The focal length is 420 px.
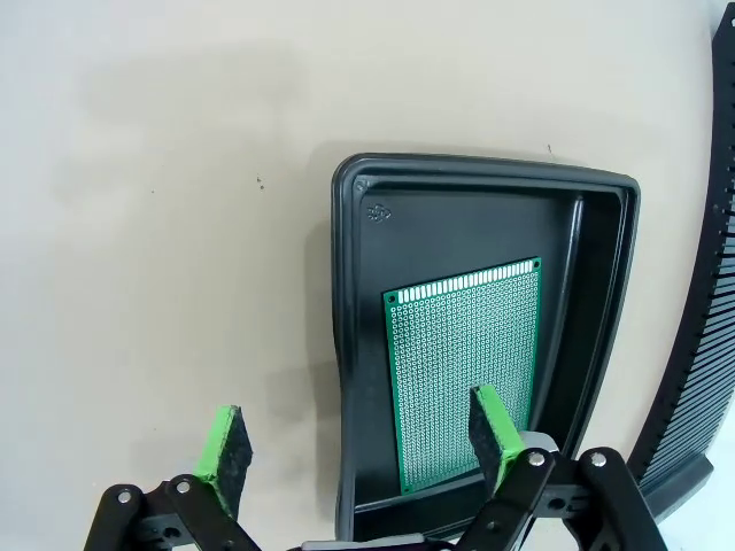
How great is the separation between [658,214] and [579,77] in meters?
0.11

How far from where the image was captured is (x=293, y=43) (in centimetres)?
12.3

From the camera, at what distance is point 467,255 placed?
6.66 inches

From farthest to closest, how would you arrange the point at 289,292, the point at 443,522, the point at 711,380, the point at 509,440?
the point at 711,380 > the point at 443,522 > the point at 289,292 > the point at 509,440

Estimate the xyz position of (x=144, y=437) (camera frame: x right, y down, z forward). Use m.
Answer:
(-0.093, 0.066, 0.148)

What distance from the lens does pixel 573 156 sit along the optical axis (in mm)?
174

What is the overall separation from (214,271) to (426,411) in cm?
11.5

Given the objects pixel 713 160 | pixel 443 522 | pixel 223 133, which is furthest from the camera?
pixel 713 160

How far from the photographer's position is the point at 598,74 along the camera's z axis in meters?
0.17

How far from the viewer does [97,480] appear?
5.76 inches

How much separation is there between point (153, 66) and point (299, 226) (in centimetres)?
7.7

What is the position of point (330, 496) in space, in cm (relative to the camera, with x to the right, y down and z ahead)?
(-1.8, 10.9, 18.8)

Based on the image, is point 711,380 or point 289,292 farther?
point 711,380

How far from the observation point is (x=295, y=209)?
0.465 feet

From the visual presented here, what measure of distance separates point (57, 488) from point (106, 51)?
7.51 inches

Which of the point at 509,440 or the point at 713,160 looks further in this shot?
the point at 713,160

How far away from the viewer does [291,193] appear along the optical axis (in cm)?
14.0

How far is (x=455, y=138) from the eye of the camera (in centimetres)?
15.3

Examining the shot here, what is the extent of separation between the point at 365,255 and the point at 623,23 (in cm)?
19.2

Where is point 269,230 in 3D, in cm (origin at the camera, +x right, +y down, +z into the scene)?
(-3.4, -1.8, 14.1)

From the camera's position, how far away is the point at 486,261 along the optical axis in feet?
0.57

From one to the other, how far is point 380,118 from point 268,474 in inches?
6.27

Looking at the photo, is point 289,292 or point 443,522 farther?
point 443,522
